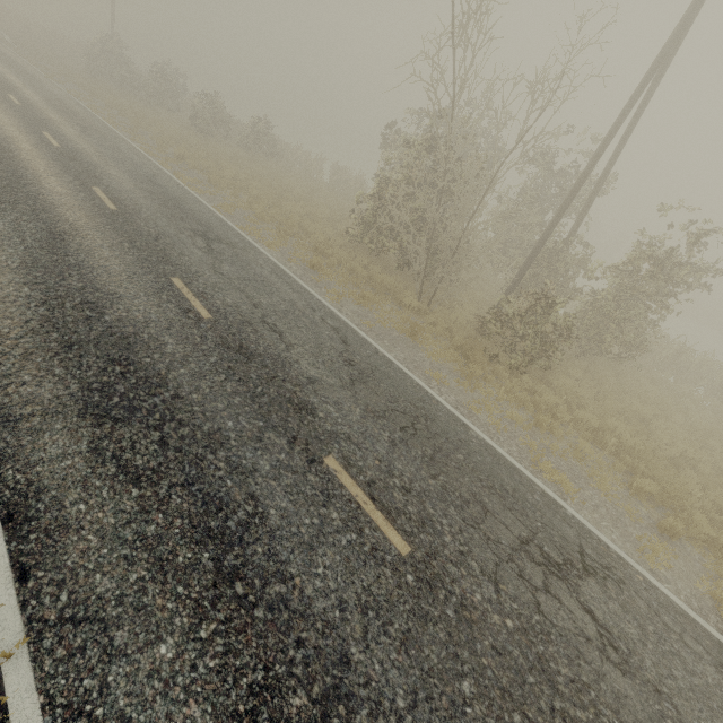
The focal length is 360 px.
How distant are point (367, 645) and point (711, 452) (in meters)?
13.1

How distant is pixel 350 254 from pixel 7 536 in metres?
12.8

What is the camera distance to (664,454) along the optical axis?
10.1 meters

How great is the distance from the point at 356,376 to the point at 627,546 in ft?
19.7

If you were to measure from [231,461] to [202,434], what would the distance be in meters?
0.62

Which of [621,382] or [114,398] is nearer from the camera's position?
[114,398]

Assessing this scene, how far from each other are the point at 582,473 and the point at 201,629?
8.00 m

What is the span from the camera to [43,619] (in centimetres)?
320

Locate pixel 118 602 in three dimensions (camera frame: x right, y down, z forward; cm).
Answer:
(-231, 229, 344)

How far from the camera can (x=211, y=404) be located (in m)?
5.70

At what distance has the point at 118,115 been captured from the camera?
22.2 metres

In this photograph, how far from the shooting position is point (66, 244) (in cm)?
804

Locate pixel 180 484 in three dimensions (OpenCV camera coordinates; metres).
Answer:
(-2.27, 1.54, 4.53)

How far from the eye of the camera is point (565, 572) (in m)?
5.45

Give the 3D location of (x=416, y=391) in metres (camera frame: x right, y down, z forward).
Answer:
(1.24, 0.68, 8.20)

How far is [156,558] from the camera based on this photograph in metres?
3.81

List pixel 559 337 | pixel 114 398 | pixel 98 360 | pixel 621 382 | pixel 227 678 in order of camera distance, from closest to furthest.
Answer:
pixel 227 678
pixel 114 398
pixel 98 360
pixel 559 337
pixel 621 382

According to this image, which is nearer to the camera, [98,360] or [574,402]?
[98,360]

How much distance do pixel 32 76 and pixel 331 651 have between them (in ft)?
110

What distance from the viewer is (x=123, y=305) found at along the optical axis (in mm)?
6977

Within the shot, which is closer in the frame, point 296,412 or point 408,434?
point 296,412

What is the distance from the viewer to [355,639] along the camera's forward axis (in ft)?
12.4

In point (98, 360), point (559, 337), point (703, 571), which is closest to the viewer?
point (98, 360)
